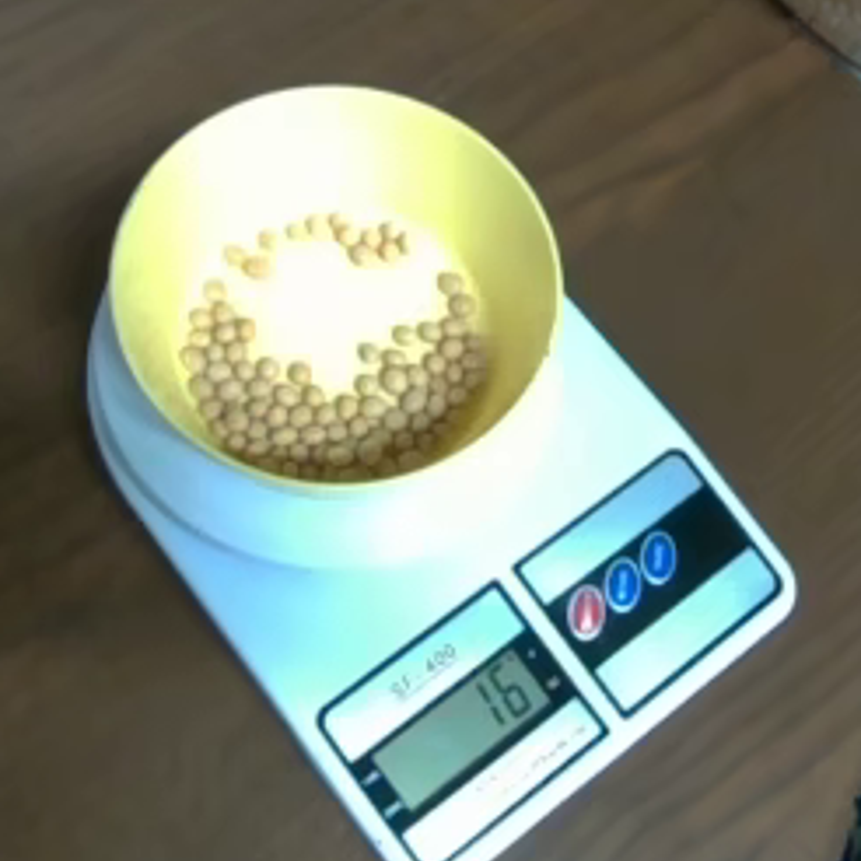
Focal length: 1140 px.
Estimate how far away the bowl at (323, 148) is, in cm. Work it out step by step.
Actual span ≈ 11.9 cm
Edges: (110, 290), (561, 290)
Span in pixels = 561 - 110 = 451 px
Depth = focal length · actual span / span in pixels = 1140 · 11.9 / 451 = 30.1 cm
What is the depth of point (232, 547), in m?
0.33
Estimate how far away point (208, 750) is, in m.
0.34
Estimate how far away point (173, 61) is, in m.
0.42
